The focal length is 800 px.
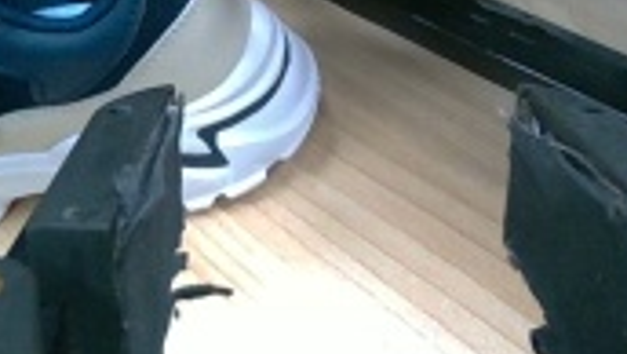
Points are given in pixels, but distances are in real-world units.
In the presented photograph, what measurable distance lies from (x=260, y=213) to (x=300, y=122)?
0.03 m

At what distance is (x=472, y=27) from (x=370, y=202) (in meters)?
0.08

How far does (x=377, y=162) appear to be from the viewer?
0.896 ft

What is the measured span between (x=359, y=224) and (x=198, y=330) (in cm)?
6.0

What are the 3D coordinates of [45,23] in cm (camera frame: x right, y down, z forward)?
(-7.4, -4.2, 21.4)

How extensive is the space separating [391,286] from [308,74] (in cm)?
7.7

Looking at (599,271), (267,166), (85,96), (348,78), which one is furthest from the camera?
(348,78)

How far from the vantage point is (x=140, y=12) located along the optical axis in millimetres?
214

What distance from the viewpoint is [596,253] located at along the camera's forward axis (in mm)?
83

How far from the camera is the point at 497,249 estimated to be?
247 mm

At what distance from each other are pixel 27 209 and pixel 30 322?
8.78 inches

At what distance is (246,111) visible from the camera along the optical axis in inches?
9.78

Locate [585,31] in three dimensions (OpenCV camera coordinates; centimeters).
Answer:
(10.4, -5.7, 30.6)

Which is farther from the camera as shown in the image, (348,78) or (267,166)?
(348,78)

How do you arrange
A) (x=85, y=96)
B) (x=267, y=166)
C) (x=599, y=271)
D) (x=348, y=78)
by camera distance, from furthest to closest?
(x=348, y=78), (x=267, y=166), (x=85, y=96), (x=599, y=271)

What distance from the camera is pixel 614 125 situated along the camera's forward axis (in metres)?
0.09

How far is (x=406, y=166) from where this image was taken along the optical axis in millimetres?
271

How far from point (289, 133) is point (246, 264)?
4.4 centimetres

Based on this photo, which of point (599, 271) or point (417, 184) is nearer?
point (599, 271)

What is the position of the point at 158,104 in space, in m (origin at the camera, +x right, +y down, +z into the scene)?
(-0.019, -0.009, 0.095)

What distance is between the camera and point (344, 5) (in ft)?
1.07

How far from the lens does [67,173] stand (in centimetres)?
8.0

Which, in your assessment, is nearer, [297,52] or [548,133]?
[548,133]
